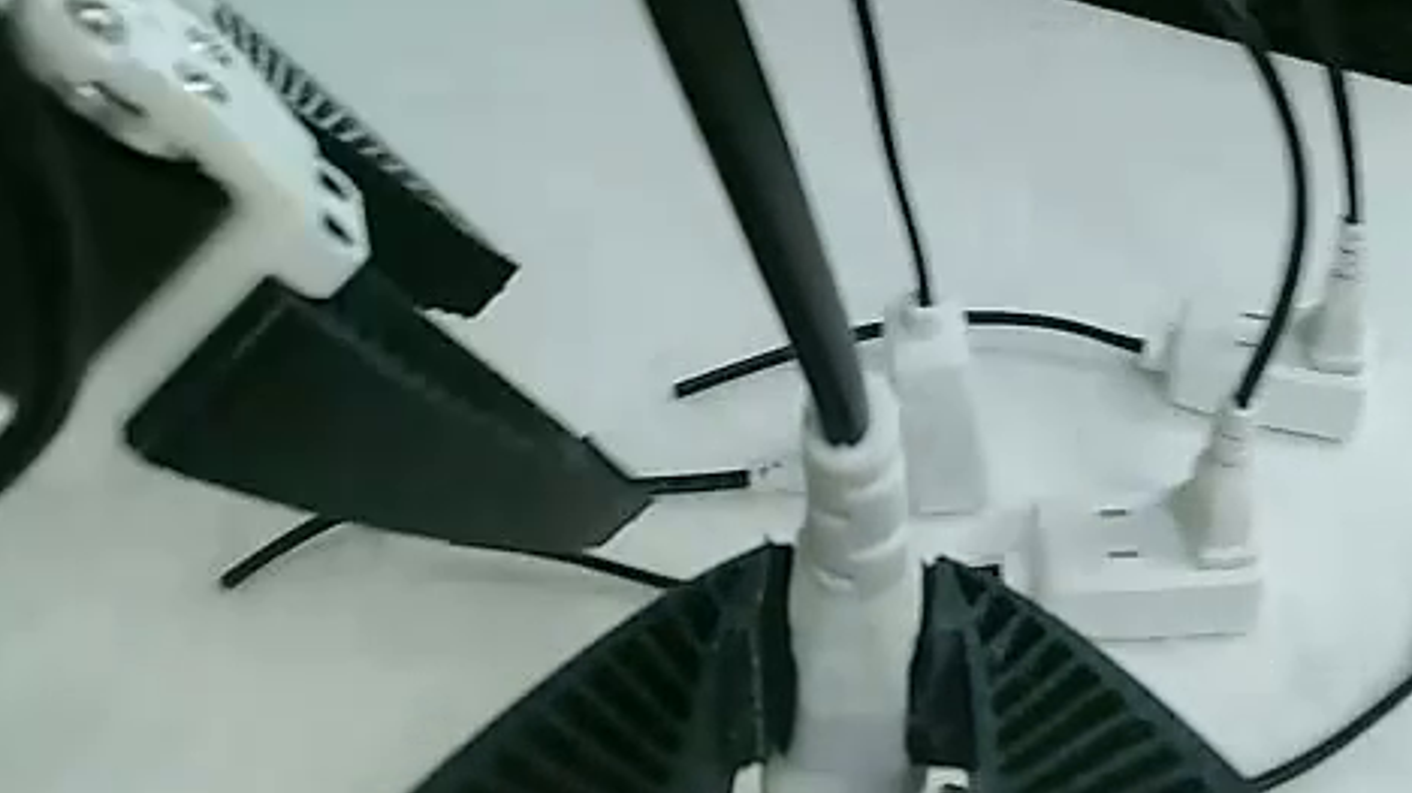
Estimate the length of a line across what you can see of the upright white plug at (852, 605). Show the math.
Actual span: about 1.2 cm
Opposite edges: (788, 603), (917, 608)
Apparent span = sqrt((917 - 788)^2 + (608 - 603)^2) = 129 px
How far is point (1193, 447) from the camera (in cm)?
34.1
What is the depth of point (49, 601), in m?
0.318
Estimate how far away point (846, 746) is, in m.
0.128
